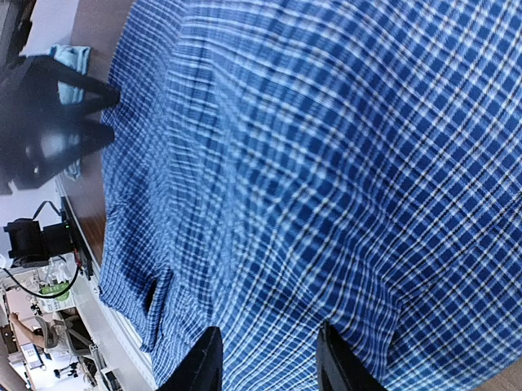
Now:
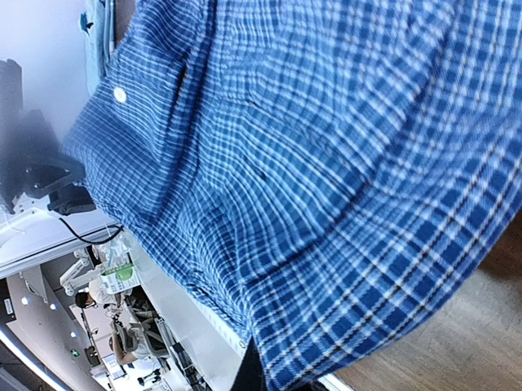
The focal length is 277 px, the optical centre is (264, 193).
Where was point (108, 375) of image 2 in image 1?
[25, 364]
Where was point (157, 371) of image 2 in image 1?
[74, 364]
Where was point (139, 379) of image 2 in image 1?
[55, 371]
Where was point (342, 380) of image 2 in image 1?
out of view
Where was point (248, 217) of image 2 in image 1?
out of view
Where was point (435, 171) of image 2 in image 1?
out of view
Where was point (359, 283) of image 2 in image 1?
out of view
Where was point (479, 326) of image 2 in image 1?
out of view
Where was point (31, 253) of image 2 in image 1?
out of view
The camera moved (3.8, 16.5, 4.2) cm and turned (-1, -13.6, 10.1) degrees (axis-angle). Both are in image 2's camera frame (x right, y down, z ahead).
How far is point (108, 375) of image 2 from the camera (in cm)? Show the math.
Same point in image 1: (25, 364)
Lens distortion: too large to triangulate
Estimated depth: about 266.2 cm
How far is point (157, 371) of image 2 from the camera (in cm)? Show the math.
Same point in image 1: (74, 364)
Lens distortion: too large to triangulate
Estimated depth: about 306.7 cm
